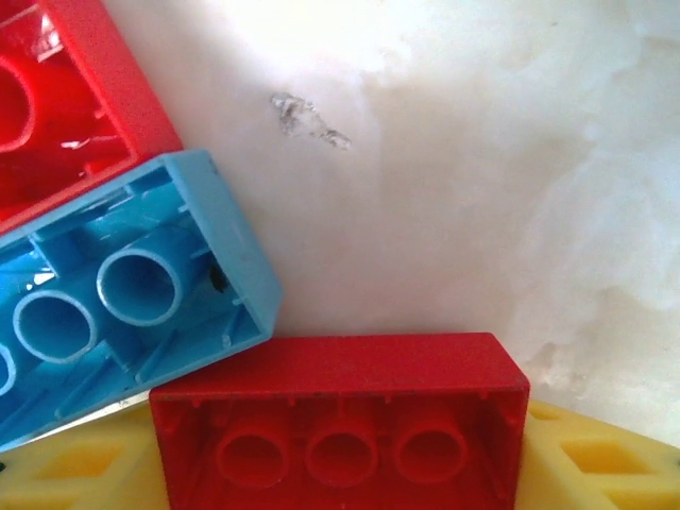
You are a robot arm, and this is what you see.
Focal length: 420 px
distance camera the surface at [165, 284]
It's roughly 7.5 cm from the lens.
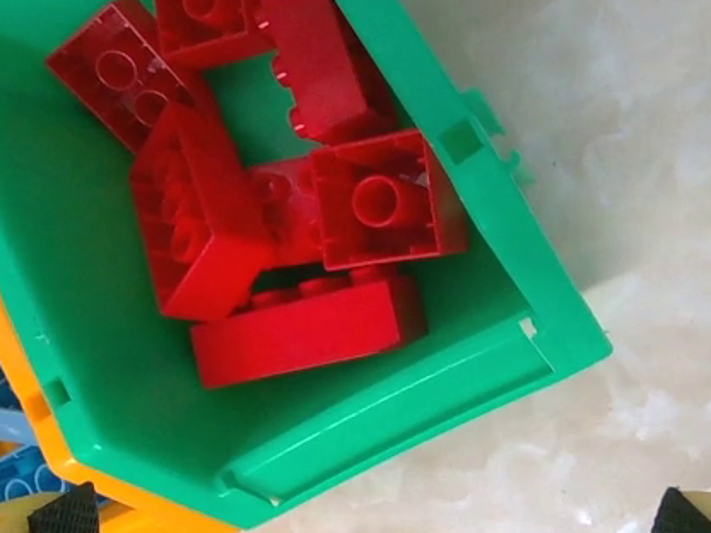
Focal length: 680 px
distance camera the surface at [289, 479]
It's roughly 18.9 cm from the lens.
